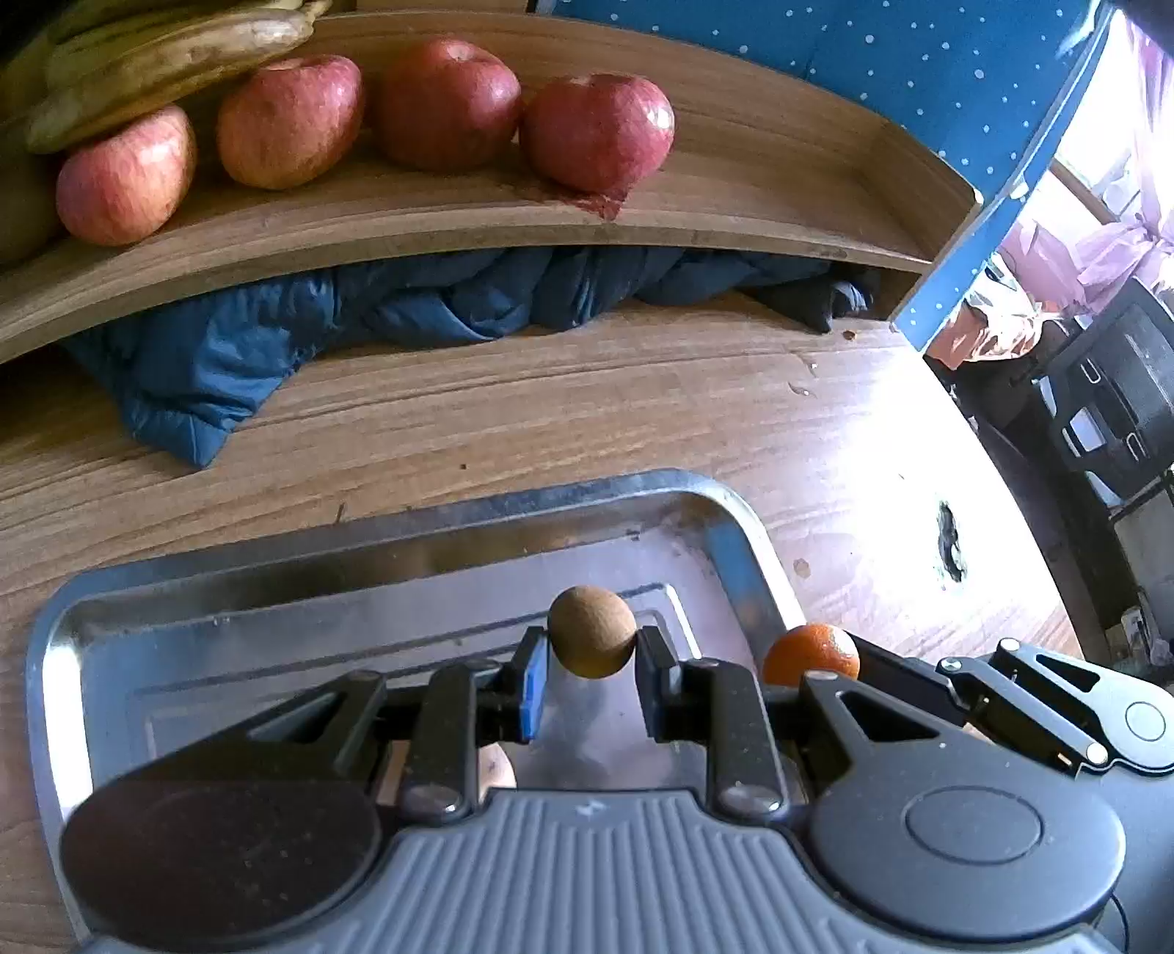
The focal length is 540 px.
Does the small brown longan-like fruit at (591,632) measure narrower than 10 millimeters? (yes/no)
No.
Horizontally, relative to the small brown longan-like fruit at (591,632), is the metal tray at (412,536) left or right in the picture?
Left.
